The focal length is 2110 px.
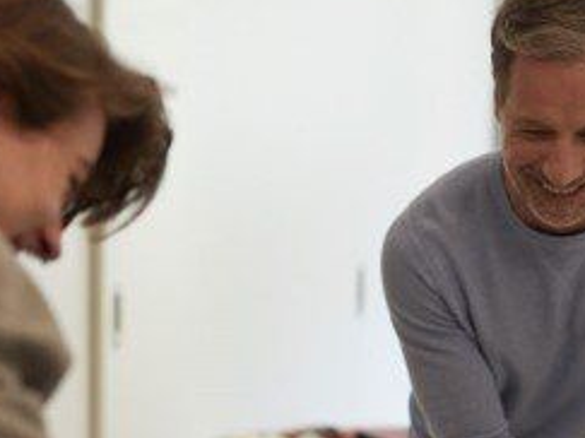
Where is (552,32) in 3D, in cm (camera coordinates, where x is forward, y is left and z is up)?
(265, -32, 23)

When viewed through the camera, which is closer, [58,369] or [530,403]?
[58,369]

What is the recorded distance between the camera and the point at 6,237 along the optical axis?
1399 mm

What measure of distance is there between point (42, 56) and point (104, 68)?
54mm

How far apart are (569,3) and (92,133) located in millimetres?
1388

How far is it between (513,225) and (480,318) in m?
0.14

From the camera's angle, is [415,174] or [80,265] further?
[415,174]

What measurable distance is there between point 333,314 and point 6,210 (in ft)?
14.6

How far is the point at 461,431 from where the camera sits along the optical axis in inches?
109

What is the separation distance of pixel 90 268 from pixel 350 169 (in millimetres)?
1257

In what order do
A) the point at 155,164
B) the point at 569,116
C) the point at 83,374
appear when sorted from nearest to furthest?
the point at 155,164 < the point at 569,116 < the point at 83,374

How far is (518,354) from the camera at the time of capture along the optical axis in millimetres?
2854

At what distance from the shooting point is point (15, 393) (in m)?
1.18

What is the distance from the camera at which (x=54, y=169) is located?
140cm

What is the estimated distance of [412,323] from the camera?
2.84 meters

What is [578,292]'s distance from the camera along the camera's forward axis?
285 centimetres

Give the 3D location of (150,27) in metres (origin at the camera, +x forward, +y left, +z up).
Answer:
(4.96, 0.33, 0.45)

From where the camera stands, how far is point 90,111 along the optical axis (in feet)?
4.59

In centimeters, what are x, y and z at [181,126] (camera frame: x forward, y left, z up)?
(513, 27, 22)

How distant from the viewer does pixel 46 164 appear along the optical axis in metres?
1.40

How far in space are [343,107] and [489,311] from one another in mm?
3033

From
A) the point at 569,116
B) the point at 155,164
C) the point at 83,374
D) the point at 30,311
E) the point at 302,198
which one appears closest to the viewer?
the point at 30,311

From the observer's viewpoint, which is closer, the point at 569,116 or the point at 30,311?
the point at 30,311
